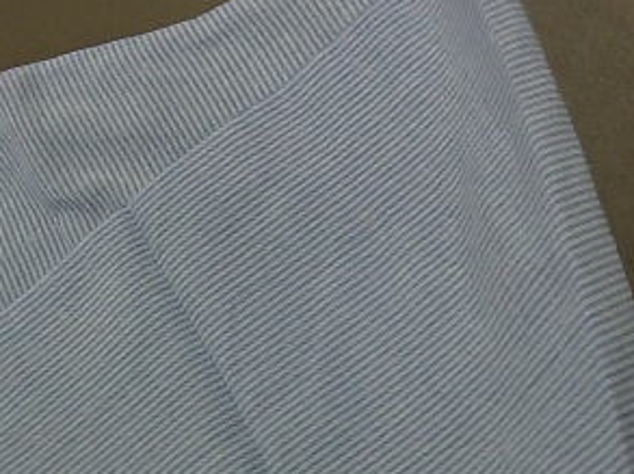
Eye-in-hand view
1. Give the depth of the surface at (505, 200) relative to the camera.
28.4 cm
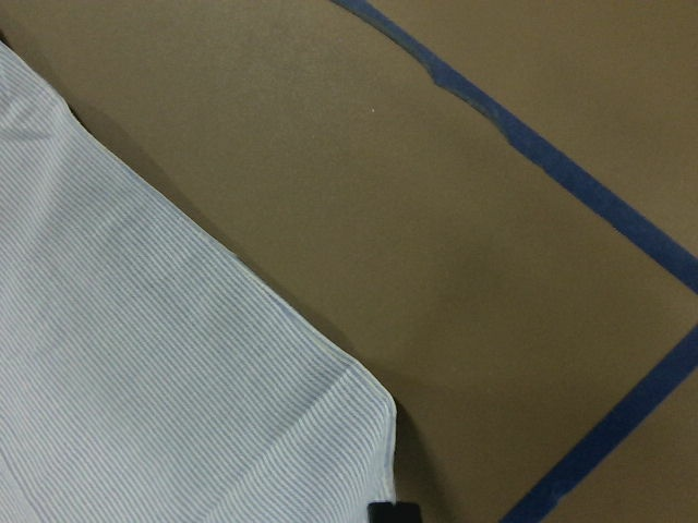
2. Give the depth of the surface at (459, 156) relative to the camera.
20.6 cm
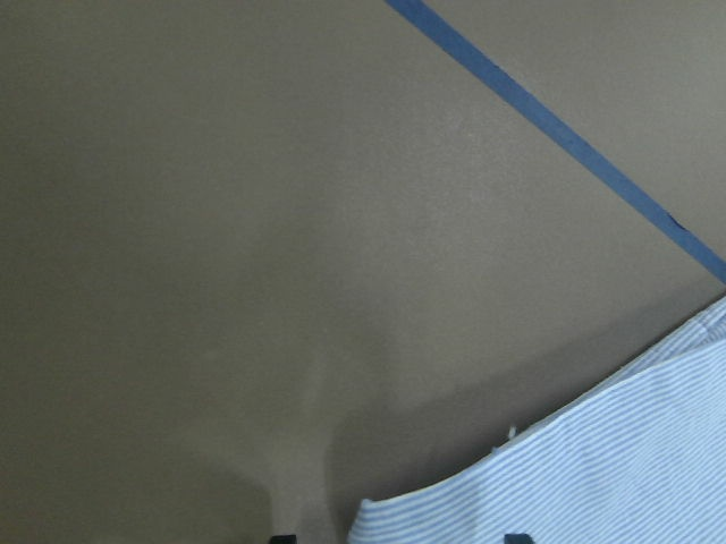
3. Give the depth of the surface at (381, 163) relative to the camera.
18.1 cm
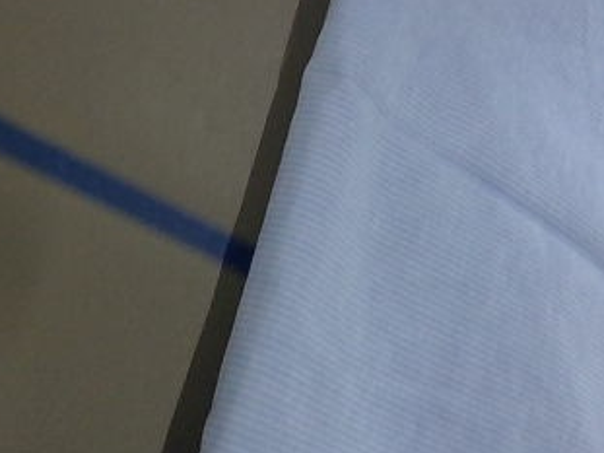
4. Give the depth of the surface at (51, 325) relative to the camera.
23.2 cm
